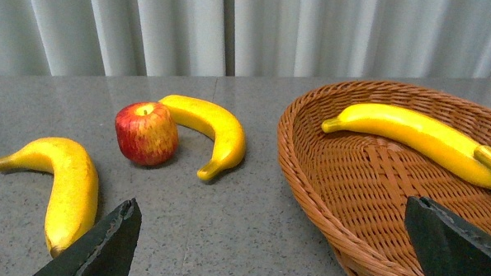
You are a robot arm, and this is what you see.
(1) remaining end effector advance to the long banana seen at <471, 161>? [millimeters] Just the number.
Solution: 192
(2) The brown wicker basket seen at <352, 181> closer than 500 millimeters to the fingertips?
Solution: Yes
(3) How far is the long banana seen at <471, 161> laterally from where the fingertips are? [millimeters] Just the number. Positive means right.
Solution: 226
